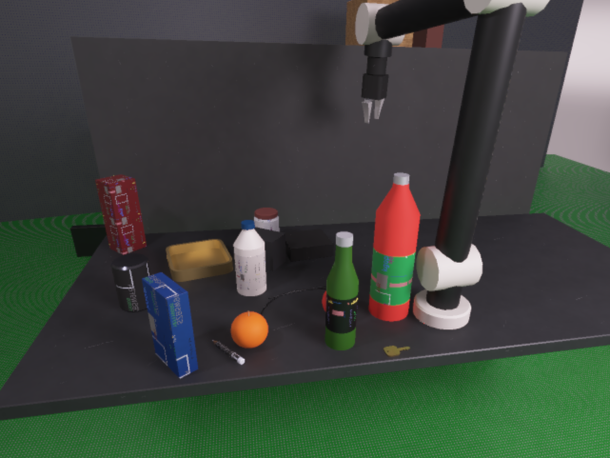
the spot at pixel (306, 295) z-depth: 99 centimetres
the spot at pixel (334, 165)–the box at (170, 323) distance: 89 centimetres
the bottle at (249, 261) or the box at (170, 323) in front: The box
larger camera distance the spot at pixel (334, 165) or the spot at pixel (311, 248): The spot at pixel (334, 165)
distance camera to the spot at pixel (436, 211): 156 centimetres
foreground pick, the spot at pixel (209, 254) vs the spot at pixel (391, 21): The spot at pixel (391, 21)
real distance the spot at pixel (311, 248) to the bottle at (249, 261): 25 centimetres
